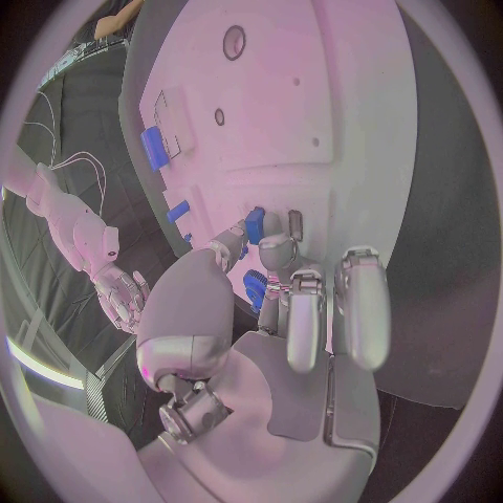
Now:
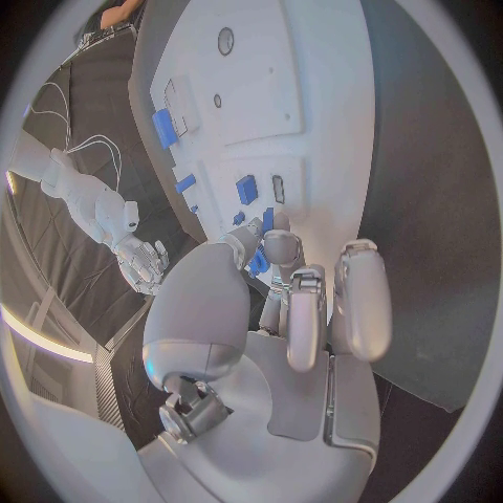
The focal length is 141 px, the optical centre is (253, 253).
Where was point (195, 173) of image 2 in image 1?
[189, 199]
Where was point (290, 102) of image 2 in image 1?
[321, 124]
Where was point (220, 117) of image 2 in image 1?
[222, 137]
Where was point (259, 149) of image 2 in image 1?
[272, 177]
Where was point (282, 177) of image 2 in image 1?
[302, 213]
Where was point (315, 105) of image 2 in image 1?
[349, 131]
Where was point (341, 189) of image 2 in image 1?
[370, 227]
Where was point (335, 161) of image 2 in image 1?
[367, 198]
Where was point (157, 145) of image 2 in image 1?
[147, 166]
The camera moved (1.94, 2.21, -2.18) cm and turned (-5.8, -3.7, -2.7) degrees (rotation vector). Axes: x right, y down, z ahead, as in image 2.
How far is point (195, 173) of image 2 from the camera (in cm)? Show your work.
In image 1: (189, 199)
Lens distortion: too large to triangulate
Depth by eye ~ 22.4 cm
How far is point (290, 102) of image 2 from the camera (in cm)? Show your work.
In image 1: (321, 124)
Lens distortion: too large to triangulate
Depth by eye ~ 7.6 cm
